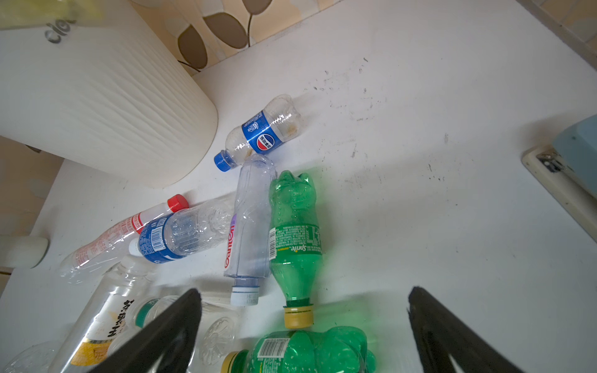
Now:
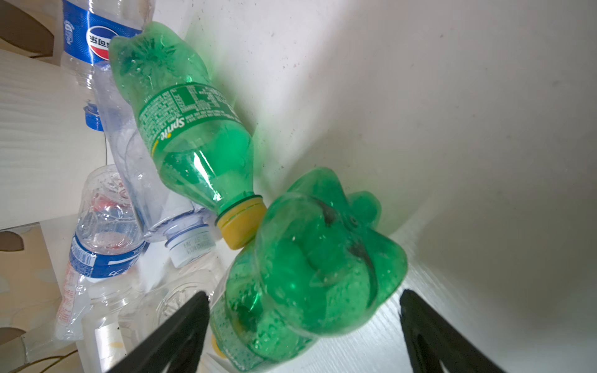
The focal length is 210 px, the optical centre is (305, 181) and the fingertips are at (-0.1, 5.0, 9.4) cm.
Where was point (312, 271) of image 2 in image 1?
out of view
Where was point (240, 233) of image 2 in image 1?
[296, 323]
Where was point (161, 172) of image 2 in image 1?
[276, 262]
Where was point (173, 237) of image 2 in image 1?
[240, 285]
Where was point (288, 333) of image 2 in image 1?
out of view
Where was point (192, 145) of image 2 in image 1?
[301, 262]
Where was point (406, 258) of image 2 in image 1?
out of view
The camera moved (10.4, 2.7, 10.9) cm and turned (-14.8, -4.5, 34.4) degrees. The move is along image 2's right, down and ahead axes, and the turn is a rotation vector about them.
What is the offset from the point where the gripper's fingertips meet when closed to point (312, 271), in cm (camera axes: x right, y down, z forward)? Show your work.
Match in image 1: out of view, so can't triangulate
Estimated depth ≈ 7.6 cm
Right of the camera ≈ 0.2 cm
Down from the camera ≈ 3.1 cm
From the fingertips = (right, down, depth) - fingertips = (0.2, 3.1, 7.6) - (-0.1, 5.0, 9.4) = (0.3, -1.9, -1.8) cm
Would the fingertips close on that exact spot? no
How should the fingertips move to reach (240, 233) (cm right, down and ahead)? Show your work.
Match in image 1: (296, 323)
Lens distortion: small
Without the rotation = (296, 323) rotated by (14.8, 4.5, -34.4) degrees = (370, 237)
Shift in x = 370 - 240 = 130 px
Pixels from centre = 370 - 305 = 65 px
Depth = (focal length × move right - pixels from centre × move ahead) / shift = (210 × 10.4 - 65 × 10.9) / 130 = (2184 - 708.5) / 130 = 1475.5 / 130 = 11.3 cm
Right of the camera = (x - centre x) × depth / focal length = (240 - 305) × 11.3 / 210 = -3.5 cm
Down from the camera = (y - centre y) × depth / focal length = (233 - 181) × 11.3 / 210 = 2.8 cm
From the fingertips = (right, down, depth) - fingertips = (-3.5, 2.8, 11.3) - (-0.1, 5.0, 9.4) = (-3.4, -2.2, 1.9) cm
Would the fingertips close on that exact spot? no
